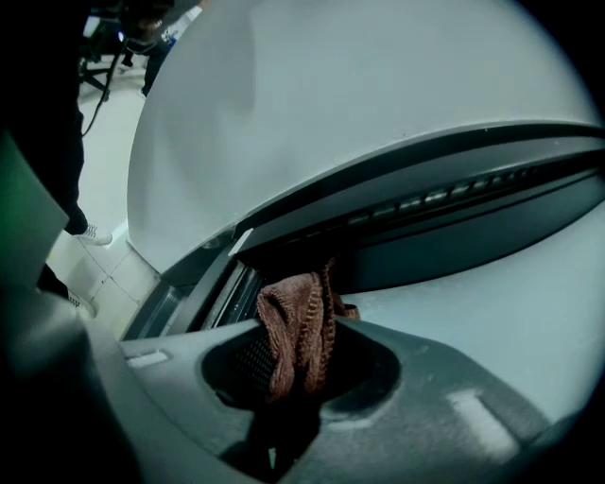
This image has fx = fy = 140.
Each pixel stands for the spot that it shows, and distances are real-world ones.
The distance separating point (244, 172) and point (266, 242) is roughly 13.3 centimetres.
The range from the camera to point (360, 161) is 10.6 centimetres.
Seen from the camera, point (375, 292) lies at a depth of 11.6 centimetres.
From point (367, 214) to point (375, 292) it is 8.6 centimetres.
